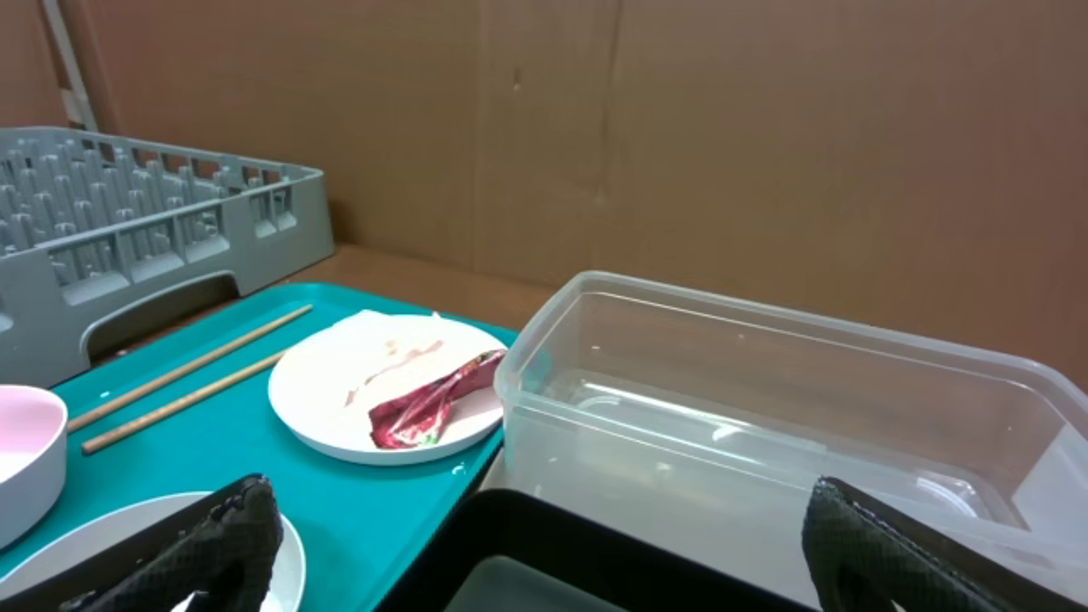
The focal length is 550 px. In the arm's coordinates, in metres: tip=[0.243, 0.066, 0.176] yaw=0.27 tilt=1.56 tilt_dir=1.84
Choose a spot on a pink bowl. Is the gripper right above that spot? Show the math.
Pink bowl: pixel (31, 408)
Going straight down, the gripper lands: below the picture
Offset right in the picture ≈ -0.280 m
Offset up in the picture ≈ 0.183 m
Picture right, in the arm's axes = (cos(yaw), sin(yaw)) = (cos(0.27), sin(0.27)) = (0.964, 0.267)
Picture up, in the arm's axes = (-sin(yaw), cos(yaw)) = (-0.267, 0.964)
Move = offset right * picture right + offset up * picture up = -0.280 * (0.964, 0.267) + 0.183 * (-0.267, 0.964) = (-0.319, 0.102) m
New position = tip + move = (0.243, 0.066) + (-0.319, 0.102) = (-0.076, 0.168) m
Length of the move = sqrt((-0.319)^2 + 0.102^2) = 0.335 m
Lined up (within 0.02 m)? 0.335 >= 0.02, so no
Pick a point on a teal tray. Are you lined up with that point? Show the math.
Teal tray: pixel (364, 510)
Going straight down, the gripper lands: below the picture
Offset right in the picture ≈ -0.088 m
Offset up in the picture ≈ 0.169 m
Picture right, in the arm's axes = (cos(yaw), sin(yaw)) = (cos(0.27), sin(0.27)) = (0.964, 0.267)
Picture up, in the arm's axes = (-sin(yaw), cos(yaw)) = (-0.267, 0.964)
Move = offset right * picture right + offset up * picture up = -0.088 * (0.964, 0.267) + 0.169 * (-0.267, 0.964) = (-0.130, 0.139) m
New position = tip + move = (0.243, 0.066) + (-0.130, 0.139) = (0.113, 0.205) m
Length of the move = sqrt((-0.130)^2 + 0.139^2) = 0.190 m
Lined up (within 0.02 m)? 0.190 >= 0.02, so no
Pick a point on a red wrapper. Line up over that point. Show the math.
Red wrapper: pixel (410, 417)
Going straight down, the gripper lands: below the picture
Offset right in the picture ≈ -0.074 m
Offset up in the picture ≈ 0.233 m
Picture right, in the arm's axes = (cos(yaw), sin(yaw)) = (cos(0.27), sin(0.27)) = (0.964, 0.267)
Picture up, in the arm's axes = (-sin(yaw), cos(yaw)) = (-0.267, 0.964)
Move = offset right * picture right + offset up * picture up = -0.074 * (0.964, 0.267) + 0.233 * (-0.267, 0.964) = (-0.134, 0.205) m
New position = tip + move = (0.243, 0.066) + (-0.134, 0.205) = (0.109, 0.271) m
Length of the move = sqrt((-0.134)^2 + 0.205^2) = 0.245 m
Lined up already (within 0.02 m)? 0.245 >= 0.02, so no
